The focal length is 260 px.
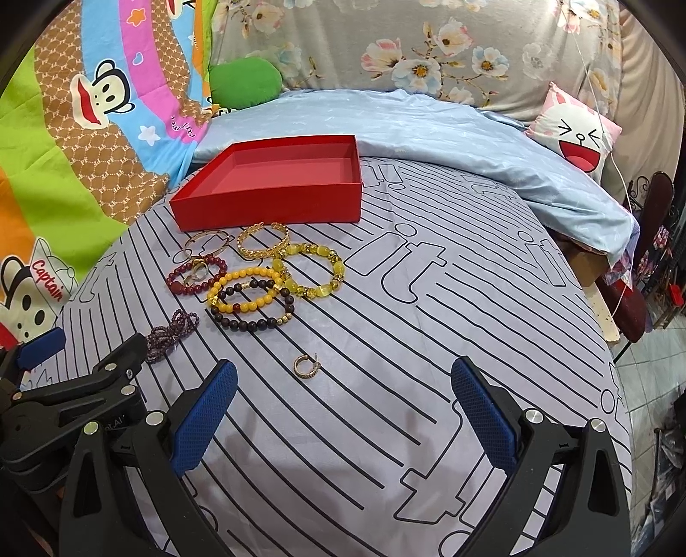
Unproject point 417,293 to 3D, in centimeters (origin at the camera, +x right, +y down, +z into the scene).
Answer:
(6.5, 0.5, 23.2)

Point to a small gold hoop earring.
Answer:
[305,367]

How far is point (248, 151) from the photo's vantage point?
44.5 cm

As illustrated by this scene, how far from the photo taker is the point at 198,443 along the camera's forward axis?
0.224 ft

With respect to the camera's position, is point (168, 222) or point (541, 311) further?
point (168, 222)

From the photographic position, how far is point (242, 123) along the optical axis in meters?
0.597

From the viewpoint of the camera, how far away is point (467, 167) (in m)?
0.438

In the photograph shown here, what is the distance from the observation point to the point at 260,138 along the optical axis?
46.9cm

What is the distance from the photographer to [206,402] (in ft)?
0.258

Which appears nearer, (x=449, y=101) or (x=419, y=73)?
(x=419, y=73)

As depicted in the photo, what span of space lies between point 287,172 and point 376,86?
3.011 ft

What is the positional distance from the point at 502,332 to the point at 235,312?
0.768 ft

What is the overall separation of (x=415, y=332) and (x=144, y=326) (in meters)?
0.250

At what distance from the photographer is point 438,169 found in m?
0.442

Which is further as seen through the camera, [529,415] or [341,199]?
[341,199]

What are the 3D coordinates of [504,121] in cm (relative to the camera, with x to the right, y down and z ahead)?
(70.7, -73.5, 83.8)

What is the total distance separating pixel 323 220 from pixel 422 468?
0.266 metres

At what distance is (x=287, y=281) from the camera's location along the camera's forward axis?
235 mm
